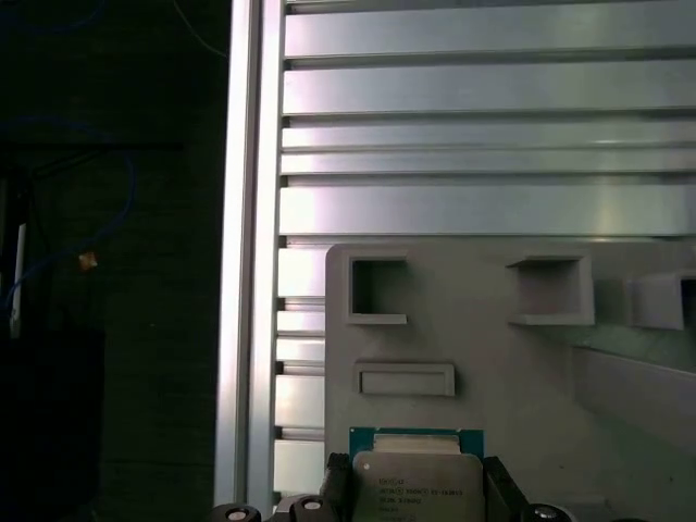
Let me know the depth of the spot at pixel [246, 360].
Depth: 272 mm.
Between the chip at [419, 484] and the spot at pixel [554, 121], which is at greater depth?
The spot at pixel [554, 121] is further.
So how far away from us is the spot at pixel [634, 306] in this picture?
Close to 242 mm.
